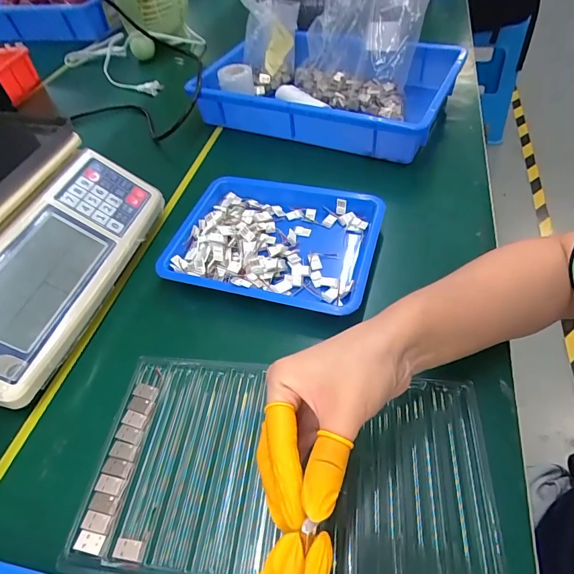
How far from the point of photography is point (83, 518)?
281 mm

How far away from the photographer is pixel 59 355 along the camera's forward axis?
1.147ft

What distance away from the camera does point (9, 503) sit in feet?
0.975

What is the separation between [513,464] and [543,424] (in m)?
0.909

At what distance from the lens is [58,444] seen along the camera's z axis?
0.323 metres

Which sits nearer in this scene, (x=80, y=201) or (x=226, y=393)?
(x=226, y=393)

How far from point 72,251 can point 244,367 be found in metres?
0.214

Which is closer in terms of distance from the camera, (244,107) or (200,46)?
(244,107)

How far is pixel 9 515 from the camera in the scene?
0.957 ft

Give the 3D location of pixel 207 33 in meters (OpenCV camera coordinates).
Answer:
(-0.280, -0.893, 1.380)

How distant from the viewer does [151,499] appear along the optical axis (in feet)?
0.955

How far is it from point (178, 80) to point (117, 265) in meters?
0.619

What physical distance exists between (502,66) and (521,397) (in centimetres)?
128.6

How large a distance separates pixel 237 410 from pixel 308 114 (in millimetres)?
389

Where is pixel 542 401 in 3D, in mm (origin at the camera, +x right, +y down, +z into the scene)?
(689, 309, 1056)

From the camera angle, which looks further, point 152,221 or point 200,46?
point 200,46

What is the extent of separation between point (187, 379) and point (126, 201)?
22.7 centimetres

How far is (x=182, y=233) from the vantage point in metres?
0.446

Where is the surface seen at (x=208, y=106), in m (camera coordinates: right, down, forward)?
(-0.118, -0.273, 0.593)

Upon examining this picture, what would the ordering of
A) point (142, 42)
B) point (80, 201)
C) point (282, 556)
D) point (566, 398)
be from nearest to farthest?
point (282, 556) < point (80, 201) < point (142, 42) < point (566, 398)

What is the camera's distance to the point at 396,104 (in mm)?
576

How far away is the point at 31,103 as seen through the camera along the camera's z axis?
0.814 meters

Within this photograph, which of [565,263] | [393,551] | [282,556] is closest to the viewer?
[282,556]
